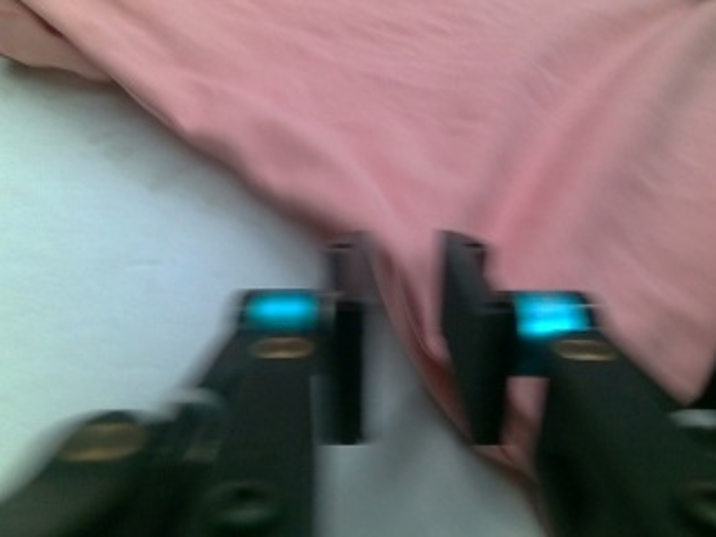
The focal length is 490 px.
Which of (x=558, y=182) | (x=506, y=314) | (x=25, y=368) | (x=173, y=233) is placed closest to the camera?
(x=506, y=314)

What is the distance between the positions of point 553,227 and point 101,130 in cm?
14.6

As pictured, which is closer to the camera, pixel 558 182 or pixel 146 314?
pixel 146 314

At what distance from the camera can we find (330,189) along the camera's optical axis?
0.13 meters

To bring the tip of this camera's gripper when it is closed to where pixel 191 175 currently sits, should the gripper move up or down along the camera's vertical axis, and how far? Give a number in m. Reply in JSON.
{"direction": "up", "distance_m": 0.036}

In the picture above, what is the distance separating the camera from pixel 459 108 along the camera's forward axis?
0.577 ft

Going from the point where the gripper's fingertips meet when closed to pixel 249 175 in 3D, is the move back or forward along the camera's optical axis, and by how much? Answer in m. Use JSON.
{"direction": "forward", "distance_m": 0.029}

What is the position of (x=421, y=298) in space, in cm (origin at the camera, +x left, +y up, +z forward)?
(-1.5, -0.7, 11.4)

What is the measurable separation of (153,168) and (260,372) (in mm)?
109

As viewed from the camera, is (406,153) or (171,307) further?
(406,153)

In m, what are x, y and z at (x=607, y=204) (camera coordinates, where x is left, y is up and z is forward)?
(-0.083, 0.021, 0.160)

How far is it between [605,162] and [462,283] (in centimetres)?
11.3

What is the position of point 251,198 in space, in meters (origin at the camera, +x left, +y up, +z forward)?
(0.033, 0.022, 0.149)

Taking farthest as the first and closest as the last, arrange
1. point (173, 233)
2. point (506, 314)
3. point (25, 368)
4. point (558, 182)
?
point (558, 182) > point (173, 233) > point (25, 368) > point (506, 314)

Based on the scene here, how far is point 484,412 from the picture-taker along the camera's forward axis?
8.2 centimetres

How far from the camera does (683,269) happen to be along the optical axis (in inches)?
5.73

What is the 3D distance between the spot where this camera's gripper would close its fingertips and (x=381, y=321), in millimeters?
10

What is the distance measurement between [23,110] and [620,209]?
196mm

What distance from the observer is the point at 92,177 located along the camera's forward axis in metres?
0.14

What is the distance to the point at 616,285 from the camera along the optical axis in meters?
0.14

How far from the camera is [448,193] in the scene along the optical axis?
0.490 feet

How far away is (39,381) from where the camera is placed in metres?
0.11

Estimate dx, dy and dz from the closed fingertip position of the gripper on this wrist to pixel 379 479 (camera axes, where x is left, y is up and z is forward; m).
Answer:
(0.006, -0.042, 0.000)

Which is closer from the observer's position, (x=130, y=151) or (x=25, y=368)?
(x=25, y=368)

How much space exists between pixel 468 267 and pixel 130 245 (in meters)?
0.10

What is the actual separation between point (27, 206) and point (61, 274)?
26 mm

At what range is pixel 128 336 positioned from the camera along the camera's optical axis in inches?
4.78
